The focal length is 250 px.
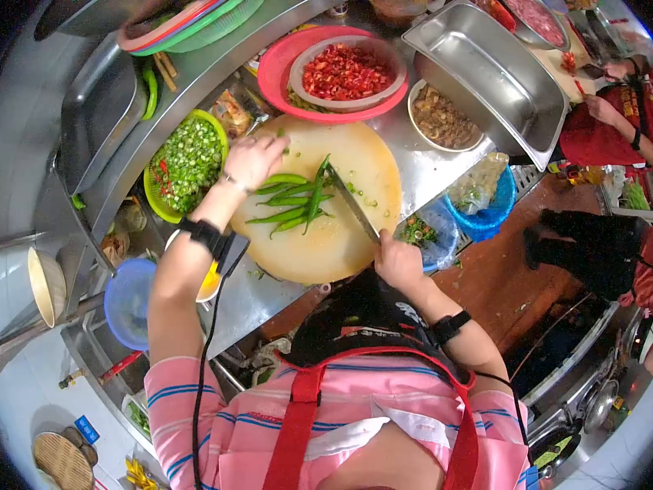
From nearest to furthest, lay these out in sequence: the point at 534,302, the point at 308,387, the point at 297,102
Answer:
1. the point at 308,387
2. the point at 297,102
3. the point at 534,302

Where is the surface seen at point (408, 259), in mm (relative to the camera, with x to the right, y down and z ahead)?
(138, 23, 408)

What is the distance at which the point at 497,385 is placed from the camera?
0.796 feet

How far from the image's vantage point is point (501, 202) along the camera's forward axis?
2.929 ft

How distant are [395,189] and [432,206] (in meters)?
0.62

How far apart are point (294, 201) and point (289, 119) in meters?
0.17

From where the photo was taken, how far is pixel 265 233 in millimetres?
523

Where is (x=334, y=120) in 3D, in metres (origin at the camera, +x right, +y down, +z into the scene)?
(0.013, -0.204, 0.374)

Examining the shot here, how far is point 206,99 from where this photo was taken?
502 millimetres

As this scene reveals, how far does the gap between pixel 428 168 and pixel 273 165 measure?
0.32m

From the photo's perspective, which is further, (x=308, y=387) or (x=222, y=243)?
(x=222, y=243)

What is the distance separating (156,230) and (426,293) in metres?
0.67

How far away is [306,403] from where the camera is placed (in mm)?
201

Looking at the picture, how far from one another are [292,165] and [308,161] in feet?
0.11

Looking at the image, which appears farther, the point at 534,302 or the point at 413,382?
the point at 534,302

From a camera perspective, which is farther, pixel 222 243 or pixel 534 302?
pixel 534 302

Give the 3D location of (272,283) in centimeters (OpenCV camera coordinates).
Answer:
(-12.6, 9.0, 56.8)

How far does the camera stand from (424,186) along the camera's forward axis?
19.80 inches

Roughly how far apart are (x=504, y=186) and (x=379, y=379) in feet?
3.47

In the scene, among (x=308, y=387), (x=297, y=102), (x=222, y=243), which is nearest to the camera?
(x=308, y=387)

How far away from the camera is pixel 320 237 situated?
1.686ft

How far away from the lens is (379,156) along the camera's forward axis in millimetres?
469

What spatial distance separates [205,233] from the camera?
1.069 ft
